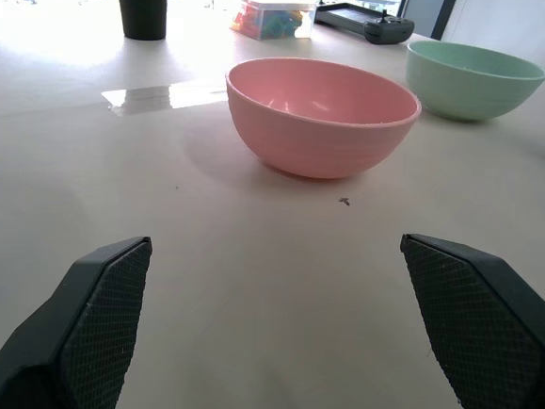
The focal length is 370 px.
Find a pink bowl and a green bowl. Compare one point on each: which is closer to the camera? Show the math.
Pink bowl: at (295, 133), depth ≈ 21.0 cm
Green bowl: at (460, 81), depth ≈ 33.1 cm
Comparison: 21.0 < 33.1
Answer: pink bowl
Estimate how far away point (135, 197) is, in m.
0.216
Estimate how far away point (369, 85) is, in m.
0.277
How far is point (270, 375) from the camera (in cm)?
13.5
